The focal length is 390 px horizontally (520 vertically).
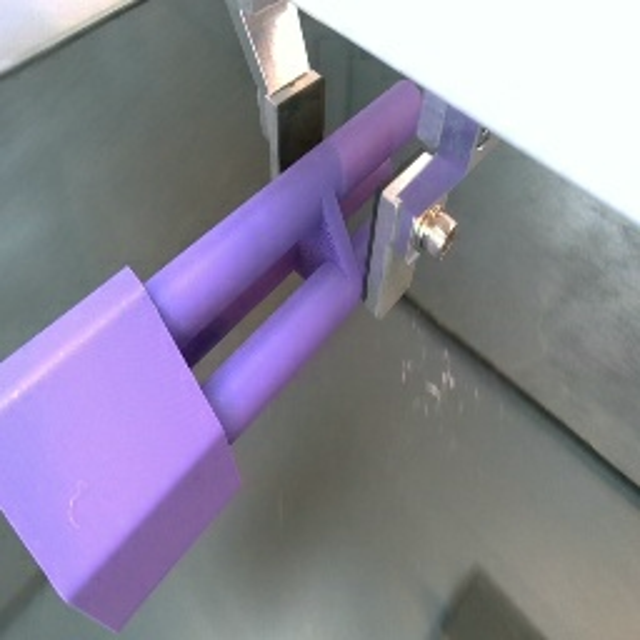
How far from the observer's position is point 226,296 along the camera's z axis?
0.368 ft

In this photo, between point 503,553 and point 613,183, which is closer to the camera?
point 613,183

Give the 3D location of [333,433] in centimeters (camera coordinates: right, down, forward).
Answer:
(1.7, 6.5, 30.6)

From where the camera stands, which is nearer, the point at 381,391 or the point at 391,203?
the point at 391,203

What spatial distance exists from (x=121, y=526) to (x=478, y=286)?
0.30 m

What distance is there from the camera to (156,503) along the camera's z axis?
9.3 cm

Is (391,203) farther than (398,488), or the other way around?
(398,488)

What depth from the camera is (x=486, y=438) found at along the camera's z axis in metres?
0.30

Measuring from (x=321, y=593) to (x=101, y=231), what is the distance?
23.9 cm

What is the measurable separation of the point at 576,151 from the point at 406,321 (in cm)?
29.0

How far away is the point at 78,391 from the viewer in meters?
0.09

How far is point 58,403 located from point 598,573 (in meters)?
0.32

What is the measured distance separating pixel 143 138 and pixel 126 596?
0.826 feet

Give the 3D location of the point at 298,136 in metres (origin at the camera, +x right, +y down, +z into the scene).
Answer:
(-0.005, -0.052, 0.146)

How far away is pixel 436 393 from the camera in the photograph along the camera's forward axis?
1.042 ft

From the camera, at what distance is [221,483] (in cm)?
11.2

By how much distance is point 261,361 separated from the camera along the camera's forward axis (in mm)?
118

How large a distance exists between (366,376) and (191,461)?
24.1 cm

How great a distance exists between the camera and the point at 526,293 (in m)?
0.30

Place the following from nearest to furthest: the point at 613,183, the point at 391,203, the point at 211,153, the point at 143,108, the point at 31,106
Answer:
the point at 613,183, the point at 391,203, the point at 31,106, the point at 143,108, the point at 211,153

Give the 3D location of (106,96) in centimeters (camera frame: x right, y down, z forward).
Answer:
(-14.5, -11.9, 27.2)

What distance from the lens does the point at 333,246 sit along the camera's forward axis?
128mm

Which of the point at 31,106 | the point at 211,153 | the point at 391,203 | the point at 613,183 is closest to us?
the point at 613,183
